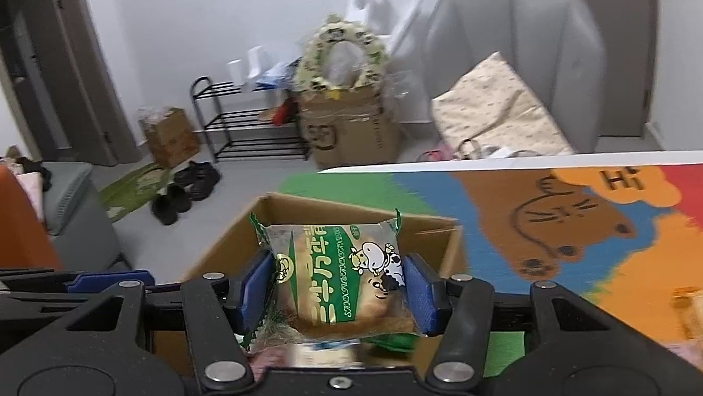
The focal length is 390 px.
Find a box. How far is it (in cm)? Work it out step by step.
Position in the image: (350, 129)
Endpoints: (302, 132), (396, 123)
Size in pixels = sqrt((396 - 302)^2 + (132 - 123)^2) = 94 px
True size ≈ 45.3 cm
Depth = focal length * true size / size in pixels = 390 * 45.3 / 94 = 187.9 cm
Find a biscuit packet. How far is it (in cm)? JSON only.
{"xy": [339, 286], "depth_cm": 12.8}
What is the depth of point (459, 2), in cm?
92.9
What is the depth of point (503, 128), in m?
0.893
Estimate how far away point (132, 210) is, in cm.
202.5
